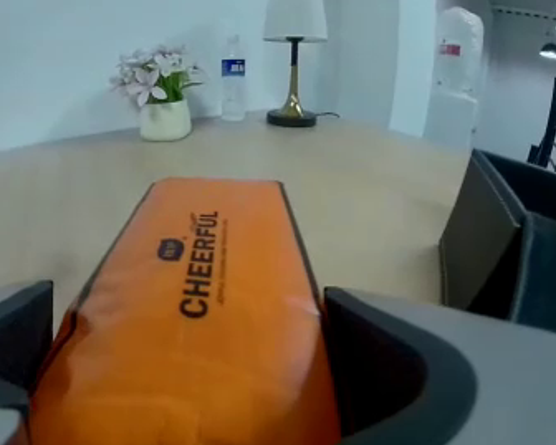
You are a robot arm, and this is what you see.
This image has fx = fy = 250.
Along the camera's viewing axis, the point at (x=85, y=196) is 9.2 inches out.
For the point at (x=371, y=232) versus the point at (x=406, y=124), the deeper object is the point at (x=406, y=124).
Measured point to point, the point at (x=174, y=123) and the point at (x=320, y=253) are 14.7 inches apart.
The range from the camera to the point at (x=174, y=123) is 16.5 inches.
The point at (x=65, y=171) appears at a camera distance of 10.9 inches.
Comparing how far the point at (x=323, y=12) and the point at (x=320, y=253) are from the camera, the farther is the point at (x=323, y=12).
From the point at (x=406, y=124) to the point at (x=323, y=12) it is 28.5 inches.
